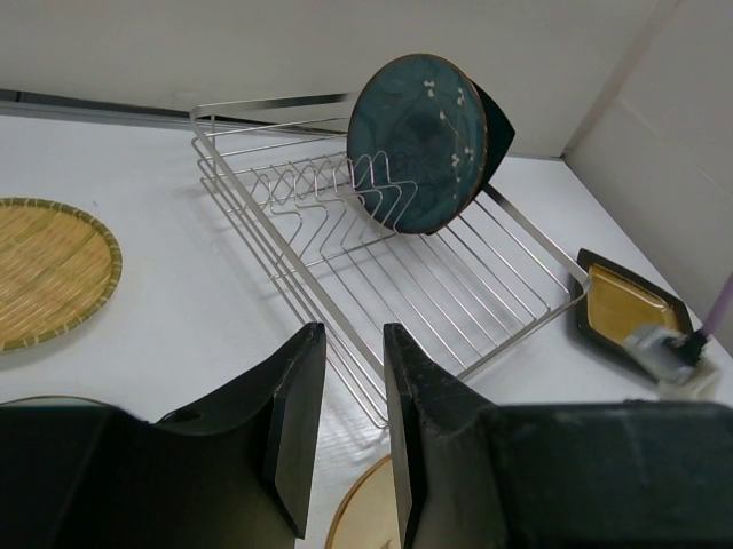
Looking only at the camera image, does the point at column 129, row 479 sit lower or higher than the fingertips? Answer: Lower
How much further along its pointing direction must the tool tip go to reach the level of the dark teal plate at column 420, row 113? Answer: 406 mm
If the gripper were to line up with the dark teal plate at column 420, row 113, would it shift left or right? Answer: Right
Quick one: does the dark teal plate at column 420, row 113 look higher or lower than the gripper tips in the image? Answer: Higher
